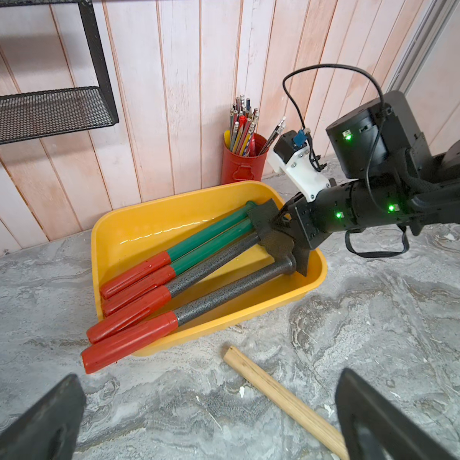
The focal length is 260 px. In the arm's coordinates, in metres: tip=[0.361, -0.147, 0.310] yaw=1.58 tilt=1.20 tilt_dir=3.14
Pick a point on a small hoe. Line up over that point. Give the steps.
Small hoe: pixel (214, 265)
Where the gripper would land: (205, 453)
Offset right in the image ≈ 0.014 m
Offset up in the image ≈ 0.212 m
Image right, in the arm's axes = (cos(yaw), sin(yaw)) = (cos(1.58), sin(1.58)) = (-0.009, 1.000)
Image up, in the arm's axes = (-sin(yaw), cos(yaw)) = (-1.000, -0.009)
Move = offset right × image right + offset up × image up = 0.014 × (-0.009, 1.000) + 0.212 × (-1.000, -0.009) = (-0.212, 0.012) m
New position = tip + move = (0.361, -0.147) + (-0.212, 0.012) = (0.149, -0.135) m
Distance to move = √((-0.212)² + 0.012²) = 0.212 m
Already lined up (within 0.02 m)? 0.212 ≥ 0.02, so no
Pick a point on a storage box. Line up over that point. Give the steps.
Storage box: pixel (134, 230)
Where the gripper would land: (205, 453)
Offset right in the image ≈ -0.136 m
Offset up in the image ≈ 0.307 m
Image right, in the arm's axes = (cos(yaw), sin(yaw)) = (cos(1.58), sin(1.58)) = (-0.009, 1.000)
Image up, in the arm's axes = (-sin(yaw), cos(yaw)) = (-1.000, -0.009)
Move = offset right × image right + offset up × image up = -0.136 × (-0.009, 1.000) + 0.307 × (-1.000, -0.009) = (-0.306, -0.139) m
New position = tip + move = (0.361, -0.147) + (-0.306, -0.139) = (0.055, -0.286) m
Distance to move = √((-0.306)² + (-0.139)²) = 0.336 m
Already lined up (within 0.02 m)? 0.336 ≥ 0.02, so no
